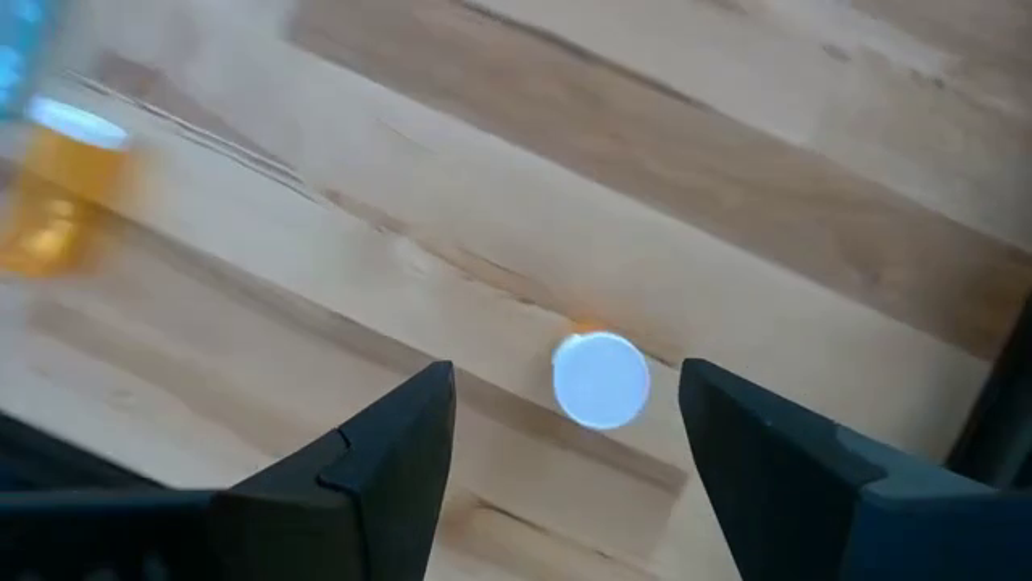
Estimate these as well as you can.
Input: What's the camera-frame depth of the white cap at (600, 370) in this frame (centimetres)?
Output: Approx. 14.4 centimetres
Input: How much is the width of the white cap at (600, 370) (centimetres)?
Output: Approx. 2.6 centimetres
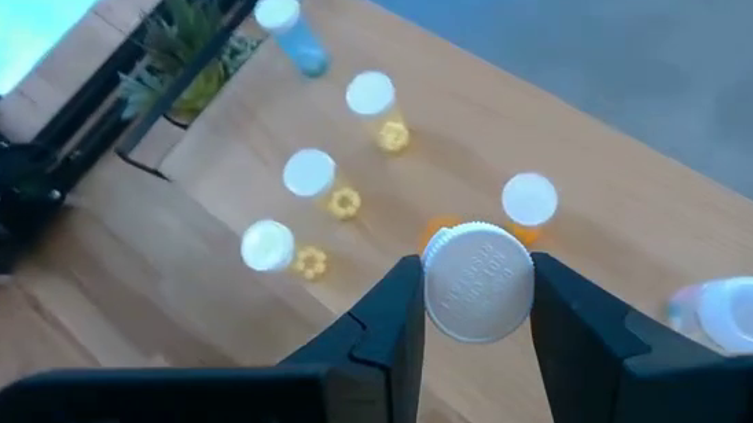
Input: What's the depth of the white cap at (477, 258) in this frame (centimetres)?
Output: Approx. 10.1 centimetres
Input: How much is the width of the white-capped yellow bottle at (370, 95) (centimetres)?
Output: Approx. 2.1 centimetres
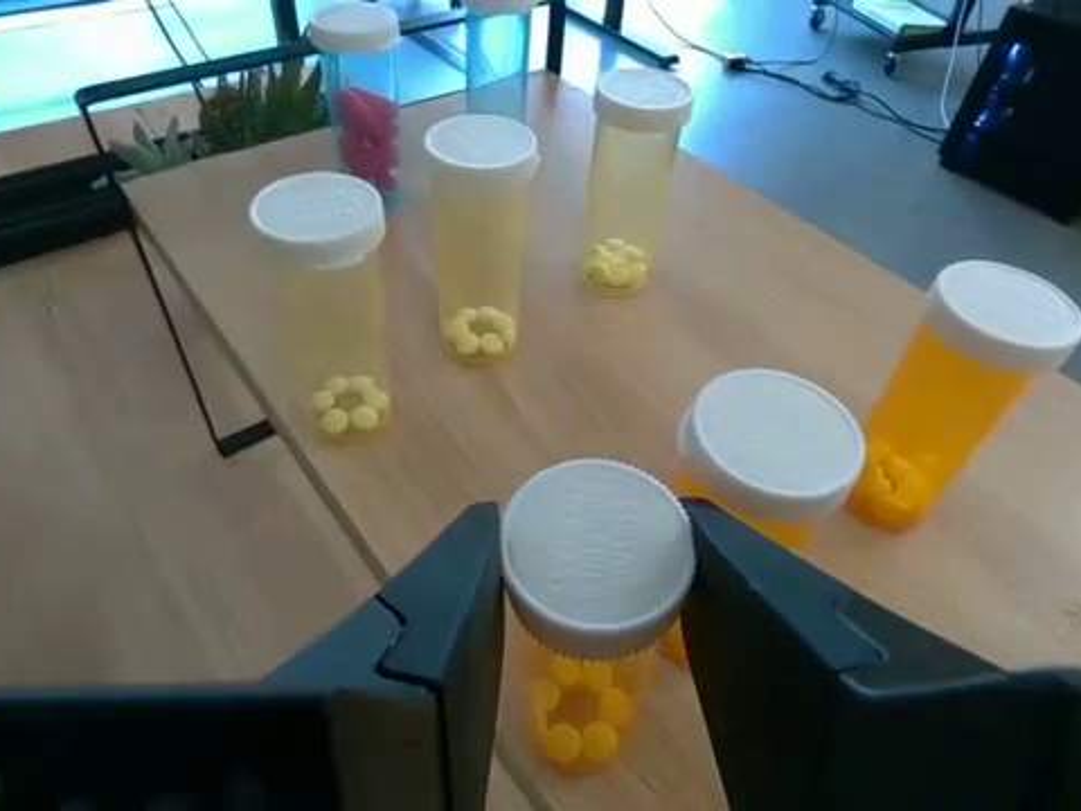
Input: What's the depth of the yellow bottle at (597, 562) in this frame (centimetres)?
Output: Approx. 9.5 centimetres
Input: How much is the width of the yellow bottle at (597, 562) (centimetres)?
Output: Approx. 1.9 centimetres
